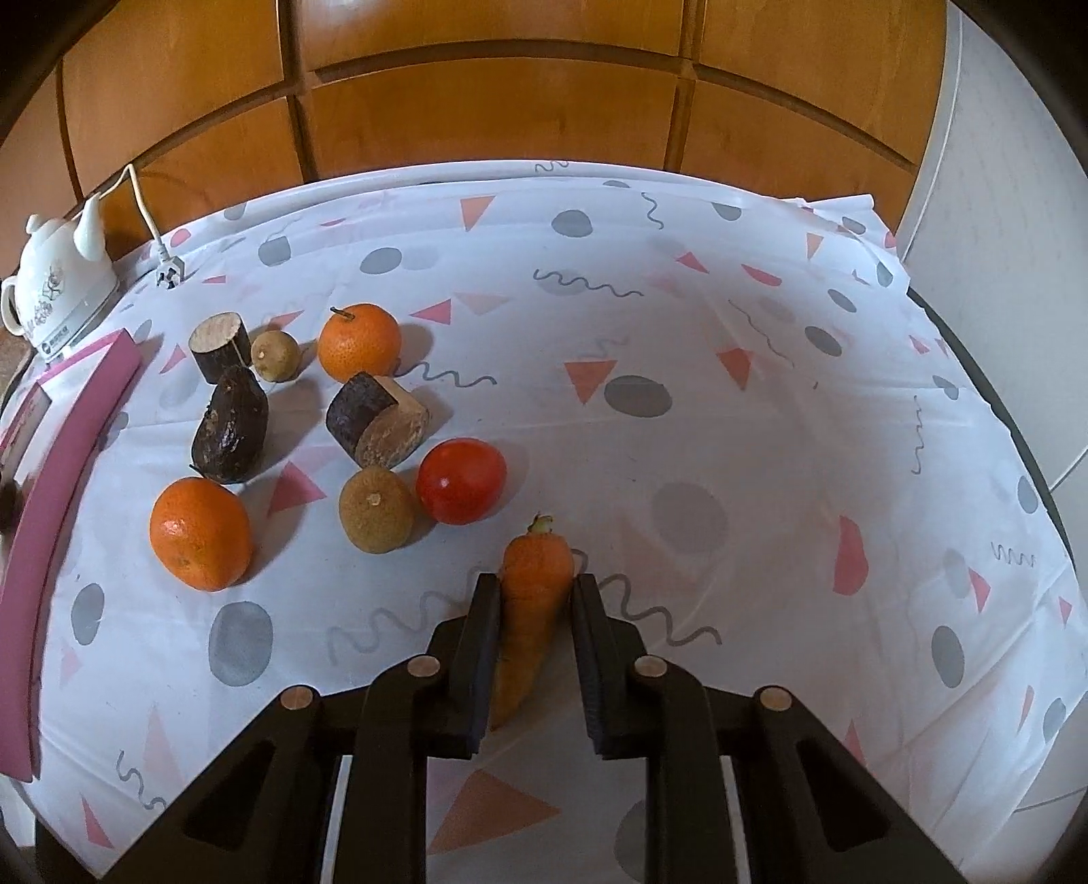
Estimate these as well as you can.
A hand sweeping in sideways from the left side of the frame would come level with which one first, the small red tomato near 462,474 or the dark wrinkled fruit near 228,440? The dark wrinkled fruit.
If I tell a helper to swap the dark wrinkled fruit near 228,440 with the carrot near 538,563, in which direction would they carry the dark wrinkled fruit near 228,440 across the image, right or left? Right.
